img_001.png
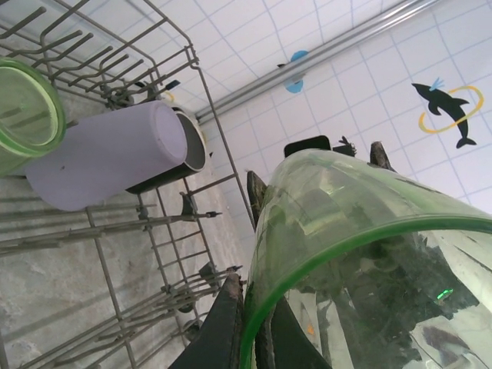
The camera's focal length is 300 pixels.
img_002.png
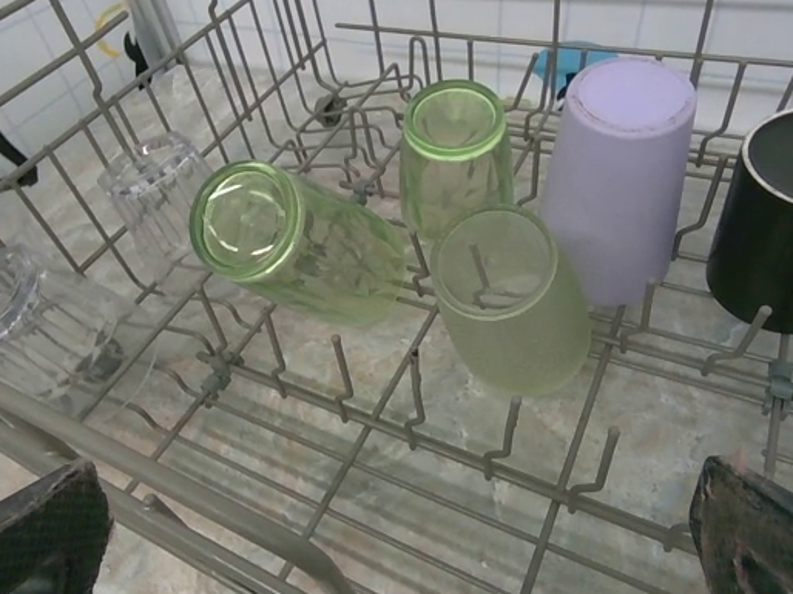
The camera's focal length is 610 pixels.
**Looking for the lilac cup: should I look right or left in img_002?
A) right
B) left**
A) right

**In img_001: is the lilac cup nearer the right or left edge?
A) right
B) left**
B) left

